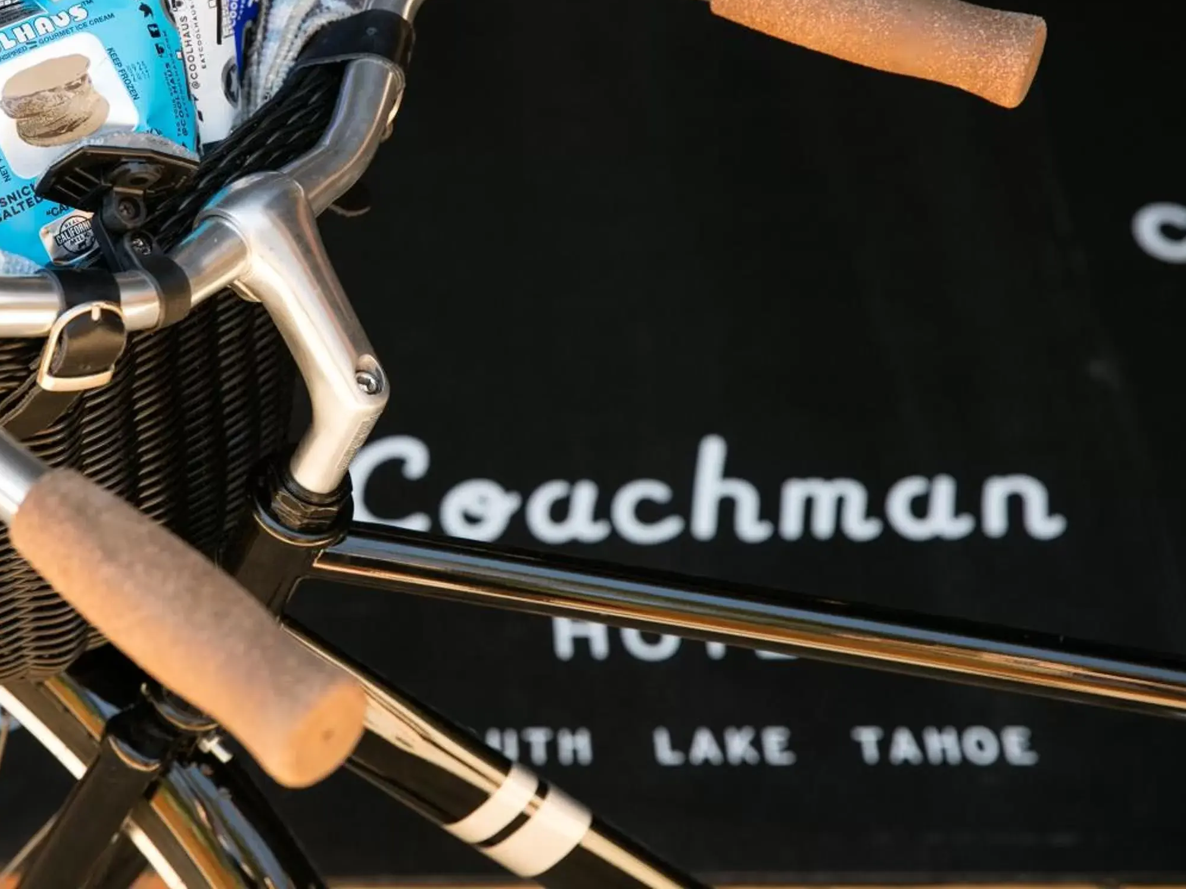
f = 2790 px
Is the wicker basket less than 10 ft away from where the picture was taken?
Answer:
Yes.
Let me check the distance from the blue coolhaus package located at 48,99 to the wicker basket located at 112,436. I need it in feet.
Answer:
0.6 ft.
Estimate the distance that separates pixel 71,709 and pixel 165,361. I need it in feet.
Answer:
0.9 ft.
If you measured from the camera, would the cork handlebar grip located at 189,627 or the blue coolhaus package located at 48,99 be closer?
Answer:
The cork handlebar grip.
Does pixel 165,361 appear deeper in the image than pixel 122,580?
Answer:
Yes.
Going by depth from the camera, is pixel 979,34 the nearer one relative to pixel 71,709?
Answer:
Yes.
